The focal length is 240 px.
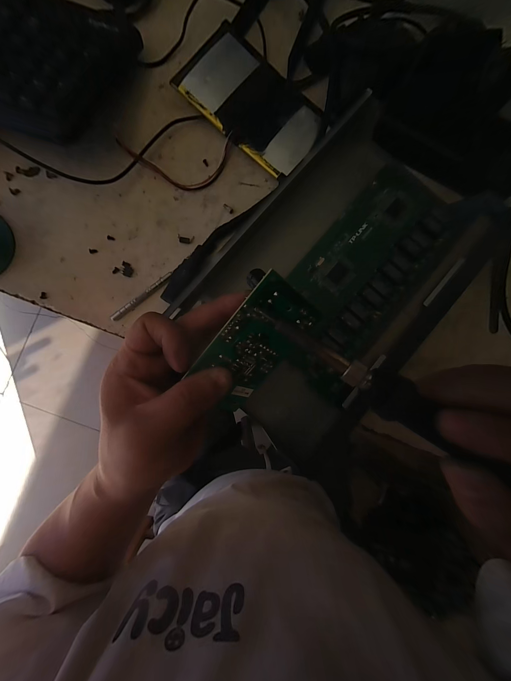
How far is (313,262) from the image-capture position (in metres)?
0.24

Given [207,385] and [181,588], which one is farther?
[181,588]

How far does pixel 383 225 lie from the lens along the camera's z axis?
0.24 m

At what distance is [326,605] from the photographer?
0.659 feet

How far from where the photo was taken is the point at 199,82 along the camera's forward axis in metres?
0.23

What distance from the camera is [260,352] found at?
0.509ft

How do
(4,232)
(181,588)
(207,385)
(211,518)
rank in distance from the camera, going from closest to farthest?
1. (207,385)
2. (181,588)
3. (4,232)
4. (211,518)

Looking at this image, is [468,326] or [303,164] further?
[468,326]

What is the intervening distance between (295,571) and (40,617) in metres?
0.20

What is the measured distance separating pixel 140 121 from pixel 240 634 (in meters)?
0.44

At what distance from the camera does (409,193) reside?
0.24m

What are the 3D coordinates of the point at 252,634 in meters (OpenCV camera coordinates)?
(-0.002, 0.213, 0.177)

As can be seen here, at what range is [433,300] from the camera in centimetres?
20.8

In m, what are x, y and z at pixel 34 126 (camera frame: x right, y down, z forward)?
(-0.172, -0.167, 0.190)

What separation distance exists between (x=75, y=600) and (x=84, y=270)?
0.28 meters

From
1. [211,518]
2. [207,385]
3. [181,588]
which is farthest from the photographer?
[211,518]

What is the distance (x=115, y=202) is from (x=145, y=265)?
0.07 meters

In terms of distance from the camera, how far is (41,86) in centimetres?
19.5

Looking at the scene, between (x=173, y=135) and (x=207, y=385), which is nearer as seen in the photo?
(x=207, y=385)

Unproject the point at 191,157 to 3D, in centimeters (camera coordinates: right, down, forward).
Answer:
(-6.5, -18.5, 24.7)

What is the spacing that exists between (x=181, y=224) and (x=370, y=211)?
18.7 centimetres

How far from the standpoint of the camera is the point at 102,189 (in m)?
0.24

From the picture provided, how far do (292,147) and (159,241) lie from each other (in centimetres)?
15.9
